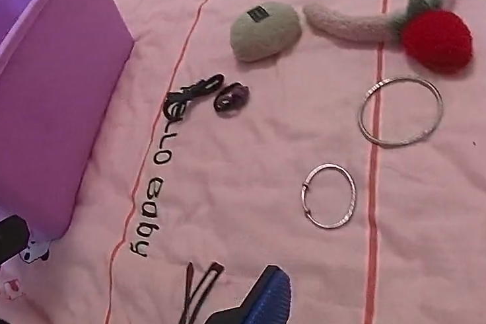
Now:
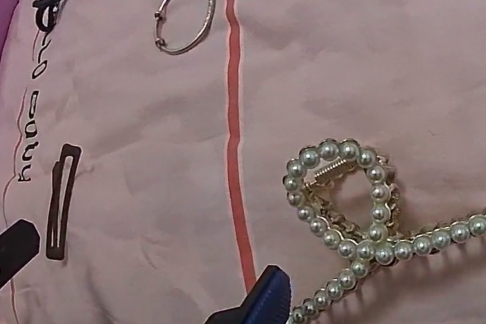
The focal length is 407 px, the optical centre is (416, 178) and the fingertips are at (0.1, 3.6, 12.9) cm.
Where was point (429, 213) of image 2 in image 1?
out of view
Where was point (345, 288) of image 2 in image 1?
out of view
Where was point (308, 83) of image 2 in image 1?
[423, 293]
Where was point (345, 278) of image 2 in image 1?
out of view
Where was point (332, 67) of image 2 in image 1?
[442, 288]
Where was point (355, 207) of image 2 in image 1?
out of view
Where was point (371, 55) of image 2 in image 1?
[468, 290]
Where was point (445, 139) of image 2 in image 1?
out of view
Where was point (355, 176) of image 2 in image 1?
out of view
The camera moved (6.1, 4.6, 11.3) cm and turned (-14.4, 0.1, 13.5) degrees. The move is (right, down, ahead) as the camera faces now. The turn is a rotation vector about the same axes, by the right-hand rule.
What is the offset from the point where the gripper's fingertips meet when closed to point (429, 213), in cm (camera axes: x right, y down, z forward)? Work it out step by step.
Match in image 1: out of view, so can't triangulate
Estimated depth ~ 14.2 cm
Right of the camera = (x - centre x) * depth / focal length = (429 - 416) * 14.2 / 407 = 0.5 cm
Down from the camera = (y - centre y) * depth / focal length = (213 - 178) * 14.2 / 407 = 1.2 cm
From the fingertips = (right, down, depth) - fingertips = (0.5, 1.2, 14.2) - (0.1, 3.6, 12.9) = (0.4, -2.4, 1.3) cm
Between the fingers? no
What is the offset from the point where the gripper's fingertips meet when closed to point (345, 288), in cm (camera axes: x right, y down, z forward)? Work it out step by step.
Match in image 1: out of view, so can't triangulate
Estimated depth ~ 13.6 cm
Right of the camera = (x - centre x) * depth / focal length = (345 - 416) * 13.6 / 407 = -2.4 cm
Down from the camera = (y - centre y) * depth / focal length = (288 - 178) * 13.6 / 407 = 3.7 cm
From the fingertips = (right, down, depth) - fingertips = (-2.4, 3.7, 13.6) - (0.1, 3.6, 12.9) = (-2.5, 0.1, 0.7) cm
Between the fingers? maybe
